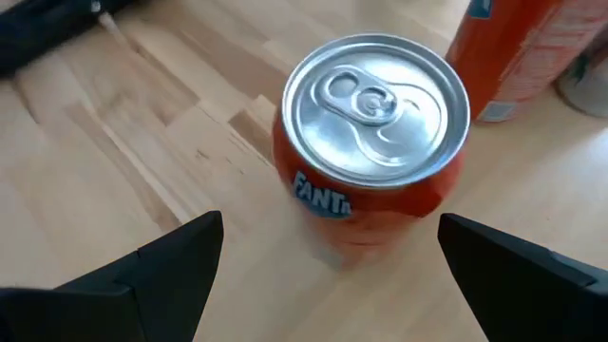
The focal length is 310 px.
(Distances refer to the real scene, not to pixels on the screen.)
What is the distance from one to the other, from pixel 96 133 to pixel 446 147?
31.6 centimetres

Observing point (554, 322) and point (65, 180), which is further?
point (65, 180)

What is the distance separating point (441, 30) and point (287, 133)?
29.8cm

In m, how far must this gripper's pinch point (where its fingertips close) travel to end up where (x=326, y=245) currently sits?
0.093

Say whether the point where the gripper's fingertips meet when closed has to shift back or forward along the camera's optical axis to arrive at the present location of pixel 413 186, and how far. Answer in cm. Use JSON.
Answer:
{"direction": "back", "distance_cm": 1.8}

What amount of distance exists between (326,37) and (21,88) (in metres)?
0.324

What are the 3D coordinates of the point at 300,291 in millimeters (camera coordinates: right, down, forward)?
(-6, 73, 186)

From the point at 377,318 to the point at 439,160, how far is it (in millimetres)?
123

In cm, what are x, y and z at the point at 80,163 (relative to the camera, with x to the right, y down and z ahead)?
(-21.0, -0.6, 27.9)

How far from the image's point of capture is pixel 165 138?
0.933 feet

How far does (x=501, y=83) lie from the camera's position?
18.0cm

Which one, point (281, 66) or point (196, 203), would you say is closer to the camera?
point (196, 203)

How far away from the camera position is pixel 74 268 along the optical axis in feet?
0.787

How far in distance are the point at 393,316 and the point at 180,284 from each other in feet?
0.467

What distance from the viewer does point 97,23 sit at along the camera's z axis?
1.134 feet

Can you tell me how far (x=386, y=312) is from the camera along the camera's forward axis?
0.587 feet

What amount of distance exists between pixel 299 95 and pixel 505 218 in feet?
0.557

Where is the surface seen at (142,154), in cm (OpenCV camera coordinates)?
(-15.2, -1.5, 27.9)

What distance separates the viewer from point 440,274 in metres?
0.186

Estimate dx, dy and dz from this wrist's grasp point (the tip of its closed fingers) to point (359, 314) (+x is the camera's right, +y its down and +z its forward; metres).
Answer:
(0.019, 0.066, 0.070)

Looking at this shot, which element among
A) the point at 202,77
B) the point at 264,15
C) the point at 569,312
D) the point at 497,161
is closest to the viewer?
the point at 569,312

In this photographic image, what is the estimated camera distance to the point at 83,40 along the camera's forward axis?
1.126 feet

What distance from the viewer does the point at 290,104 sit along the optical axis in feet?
0.332

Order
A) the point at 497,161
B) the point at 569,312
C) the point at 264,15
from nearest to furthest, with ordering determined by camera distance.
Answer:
the point at 569,312, the point at 497,161, the point at 264,15

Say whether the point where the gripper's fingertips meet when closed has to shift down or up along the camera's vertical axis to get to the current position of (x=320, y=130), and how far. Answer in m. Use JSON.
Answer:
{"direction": "up", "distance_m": 0.031}

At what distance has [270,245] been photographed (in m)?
0.199

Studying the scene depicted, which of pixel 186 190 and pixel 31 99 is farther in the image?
pixel 31 99
